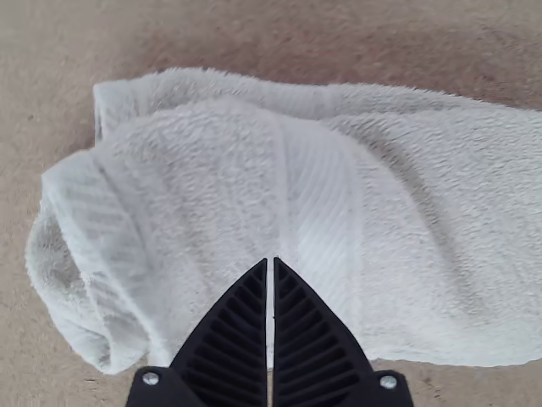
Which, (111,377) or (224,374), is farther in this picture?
(111,377)

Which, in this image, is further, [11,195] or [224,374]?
[11,195]

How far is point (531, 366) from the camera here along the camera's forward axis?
0.20 m

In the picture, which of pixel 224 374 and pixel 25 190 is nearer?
pixel 224 374

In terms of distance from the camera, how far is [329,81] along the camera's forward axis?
0.18 metres

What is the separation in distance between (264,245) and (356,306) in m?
0.04

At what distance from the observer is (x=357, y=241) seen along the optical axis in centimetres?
18.0

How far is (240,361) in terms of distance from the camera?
11.2cm

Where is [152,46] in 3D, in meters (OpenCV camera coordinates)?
(-0.053, -0.071, 0.181)

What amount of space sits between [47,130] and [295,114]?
108 millimetres

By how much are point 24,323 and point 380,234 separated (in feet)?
0.54

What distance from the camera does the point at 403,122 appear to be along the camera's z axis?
0.18 metres

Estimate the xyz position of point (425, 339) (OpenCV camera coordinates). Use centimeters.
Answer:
(6.5, 5.5, 18.9)

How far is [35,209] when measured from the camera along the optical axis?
0.18 m

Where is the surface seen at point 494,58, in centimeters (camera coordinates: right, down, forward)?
(10.2, -7.4, 18.6)

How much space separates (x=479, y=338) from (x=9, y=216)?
0.727 ft

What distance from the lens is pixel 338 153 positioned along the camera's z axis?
176 millimetres

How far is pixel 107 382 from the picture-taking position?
188mm

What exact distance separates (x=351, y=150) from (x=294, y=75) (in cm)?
3.9

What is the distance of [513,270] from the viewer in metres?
0.18
